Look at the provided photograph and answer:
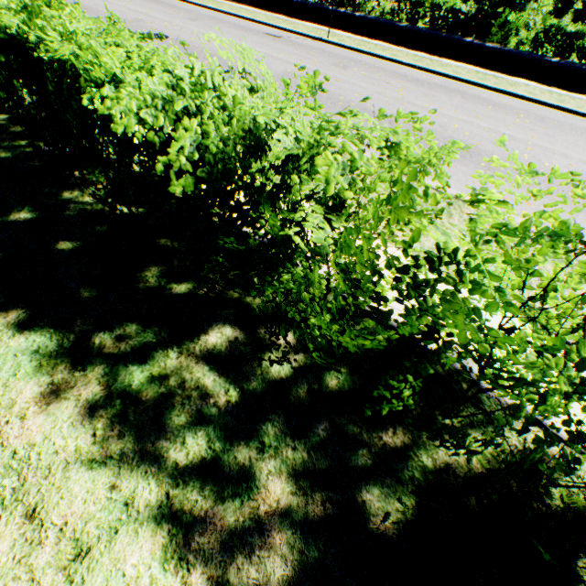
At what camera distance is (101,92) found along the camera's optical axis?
5.64 ft

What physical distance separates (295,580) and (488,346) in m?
1.73

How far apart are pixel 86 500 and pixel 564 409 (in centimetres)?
354

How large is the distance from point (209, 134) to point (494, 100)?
11.8 metres

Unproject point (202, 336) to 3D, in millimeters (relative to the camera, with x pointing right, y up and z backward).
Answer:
(-829, -400, -2693)

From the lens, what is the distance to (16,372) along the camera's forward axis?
2307 mm

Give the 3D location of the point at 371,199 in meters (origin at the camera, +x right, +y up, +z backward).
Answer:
(0.64, 0.77, -2.39)

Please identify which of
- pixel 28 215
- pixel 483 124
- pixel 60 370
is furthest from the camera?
pixel 483 124

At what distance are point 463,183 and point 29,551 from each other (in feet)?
22.4

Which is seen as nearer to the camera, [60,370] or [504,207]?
[504,207]

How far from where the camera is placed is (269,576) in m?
1.71

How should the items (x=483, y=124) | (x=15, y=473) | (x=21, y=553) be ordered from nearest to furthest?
(x=21, y=553) → (x=15, y=473) → (x=483, y=124)

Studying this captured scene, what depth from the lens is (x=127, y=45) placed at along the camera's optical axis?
270cm

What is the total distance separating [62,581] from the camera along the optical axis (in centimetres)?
161

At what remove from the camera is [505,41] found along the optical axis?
1234 centimetres

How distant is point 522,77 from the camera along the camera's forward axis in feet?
39.5

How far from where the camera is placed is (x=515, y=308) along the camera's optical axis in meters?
1.08

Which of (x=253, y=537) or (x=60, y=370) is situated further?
(x=60, y=370)

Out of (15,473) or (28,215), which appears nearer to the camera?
(15,473)

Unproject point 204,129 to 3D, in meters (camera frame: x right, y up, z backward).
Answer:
(-0.51, 0.94, -1.69)

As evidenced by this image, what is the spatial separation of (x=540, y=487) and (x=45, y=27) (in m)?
5.36

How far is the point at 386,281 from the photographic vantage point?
9.41 ft

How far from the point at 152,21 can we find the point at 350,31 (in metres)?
9.55
